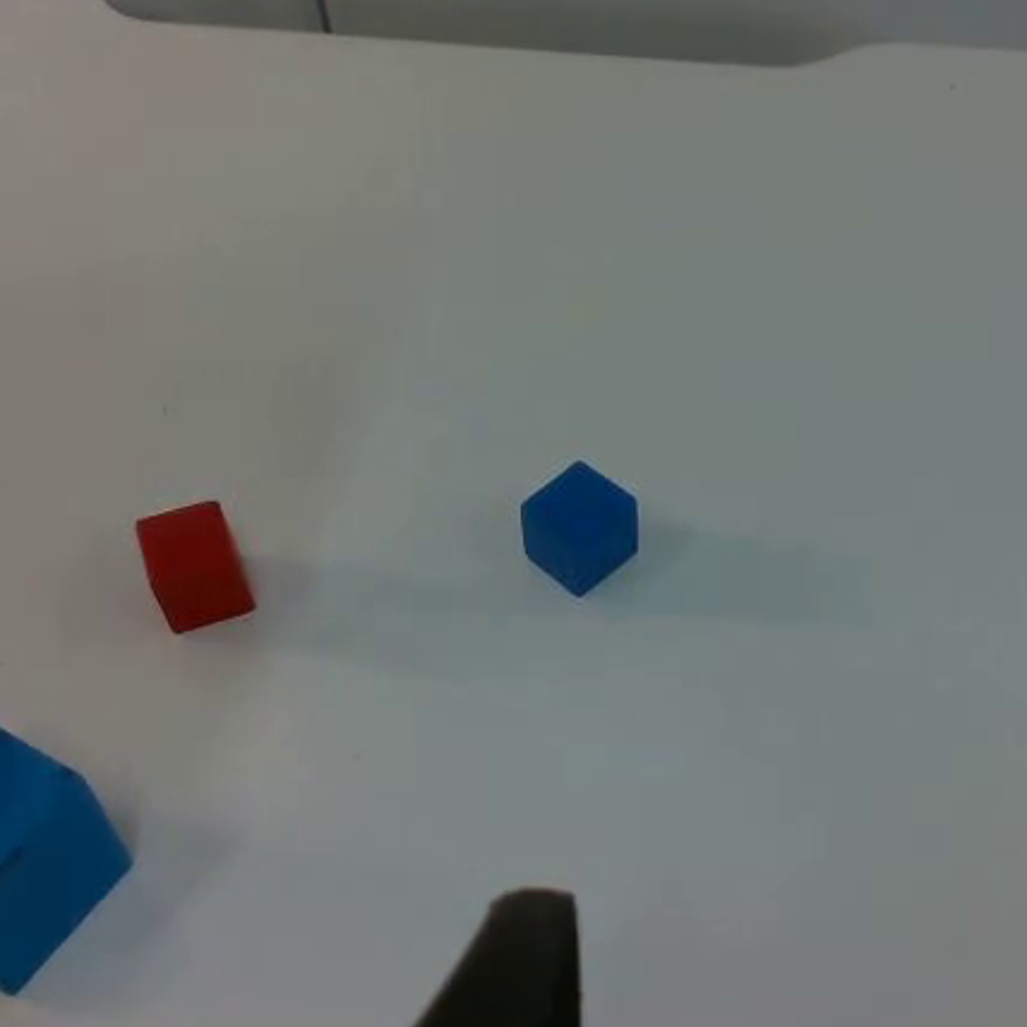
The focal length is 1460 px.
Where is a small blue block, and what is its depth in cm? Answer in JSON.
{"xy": [579, 526], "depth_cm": 48.7}
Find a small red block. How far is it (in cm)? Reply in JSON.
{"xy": [195, 567], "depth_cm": 48.1}
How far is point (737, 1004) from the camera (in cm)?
40.7
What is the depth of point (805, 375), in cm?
57.3
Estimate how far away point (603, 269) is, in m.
0.619
